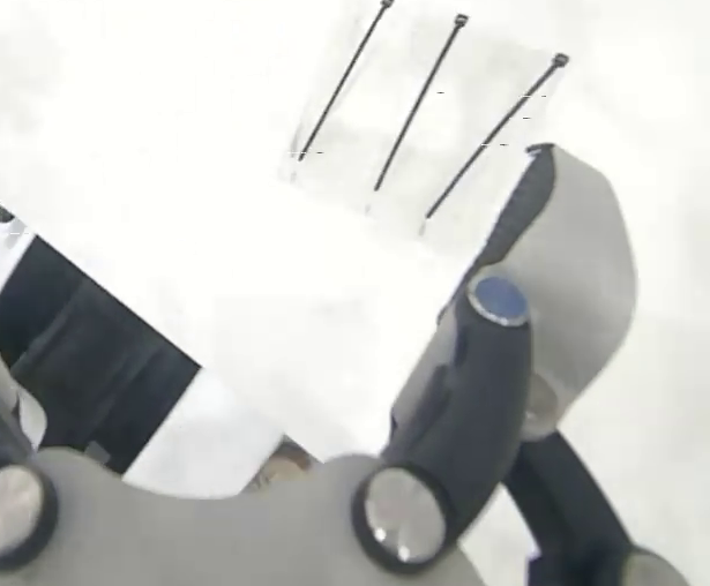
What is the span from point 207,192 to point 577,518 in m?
0.239

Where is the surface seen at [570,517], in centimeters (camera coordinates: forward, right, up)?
(9.4, 2.8, -3.0)

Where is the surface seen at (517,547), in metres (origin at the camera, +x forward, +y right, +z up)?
(0.347, 0.078, -0.127)

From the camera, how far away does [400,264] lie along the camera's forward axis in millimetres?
294

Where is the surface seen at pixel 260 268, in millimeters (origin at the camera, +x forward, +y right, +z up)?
(301, -53, 15)

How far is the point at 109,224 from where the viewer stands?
0.300 m

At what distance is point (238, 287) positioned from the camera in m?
0.307

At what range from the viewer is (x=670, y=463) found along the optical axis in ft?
1.045

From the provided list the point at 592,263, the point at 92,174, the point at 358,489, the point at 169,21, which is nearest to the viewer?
the point at 358,489

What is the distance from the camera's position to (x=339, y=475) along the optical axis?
7.1 cm

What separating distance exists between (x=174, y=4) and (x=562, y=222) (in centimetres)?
24.7

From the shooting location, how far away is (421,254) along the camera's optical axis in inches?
11.44

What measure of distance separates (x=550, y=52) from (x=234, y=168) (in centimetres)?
16.3

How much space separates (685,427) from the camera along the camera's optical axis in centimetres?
31.1

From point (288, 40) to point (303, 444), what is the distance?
232 millimetres

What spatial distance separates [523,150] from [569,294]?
19.6 centimetres

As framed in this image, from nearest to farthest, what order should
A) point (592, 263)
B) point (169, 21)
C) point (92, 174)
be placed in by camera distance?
point (592, 263) < point (169, 21) < point (92, 174)

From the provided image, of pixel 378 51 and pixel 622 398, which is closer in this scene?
pixel 378 51

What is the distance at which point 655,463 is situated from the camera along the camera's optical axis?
31.9cm

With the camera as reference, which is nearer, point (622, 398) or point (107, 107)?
point (107, 107)

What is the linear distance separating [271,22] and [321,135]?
2.59 inches

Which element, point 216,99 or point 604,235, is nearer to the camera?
point 604,235

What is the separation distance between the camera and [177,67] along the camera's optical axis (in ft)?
0.860
